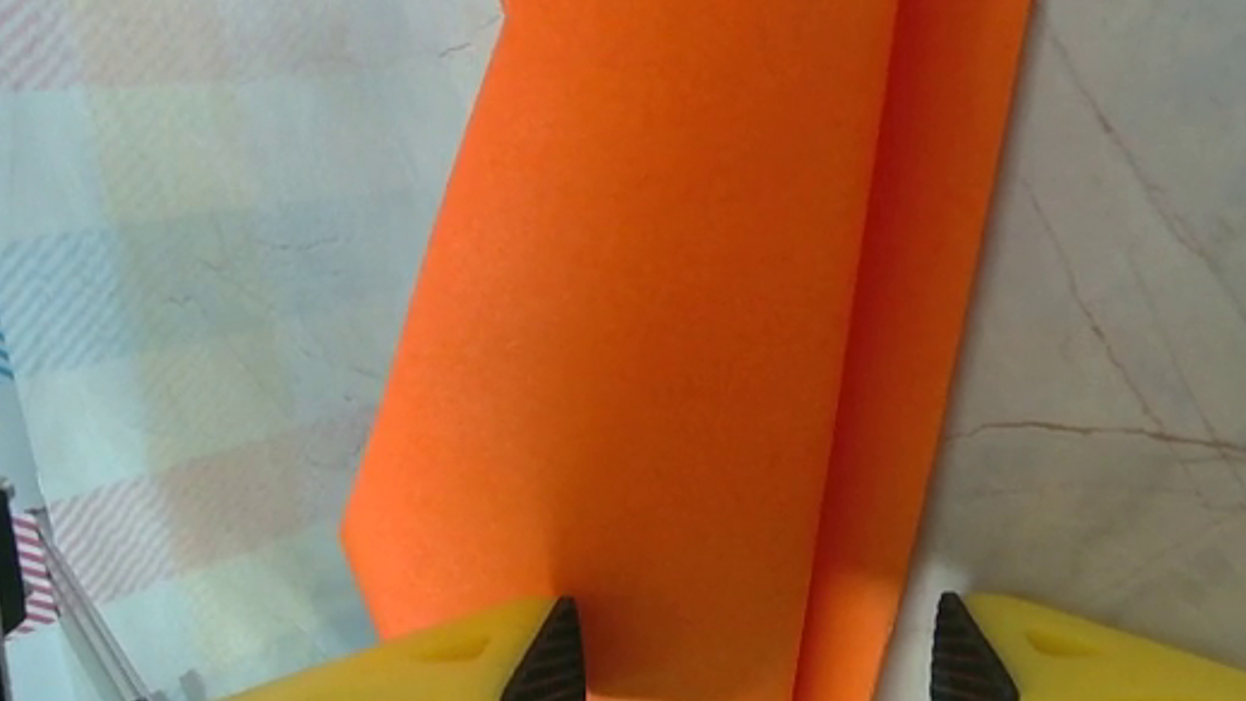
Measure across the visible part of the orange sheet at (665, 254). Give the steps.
Real span ≈ 4.9 cm
Edge pixels: (448, 199), (960, 330)
Span in pixels = sqrt((960 - 448)^2 + (330 - 199)^2) = 528 px
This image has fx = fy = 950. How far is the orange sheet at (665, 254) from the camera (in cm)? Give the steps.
Distance = focal length * real span / span in pixels = 950 * 4.9 / 528 = 8.8 cm
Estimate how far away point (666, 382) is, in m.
0.086
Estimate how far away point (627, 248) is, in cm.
8.3
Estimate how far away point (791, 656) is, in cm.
9.5
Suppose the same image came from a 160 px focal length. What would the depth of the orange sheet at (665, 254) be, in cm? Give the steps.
Distance = focal length * real span / span in pixels = 160 * 4.9 / 528 = 1.5 cm
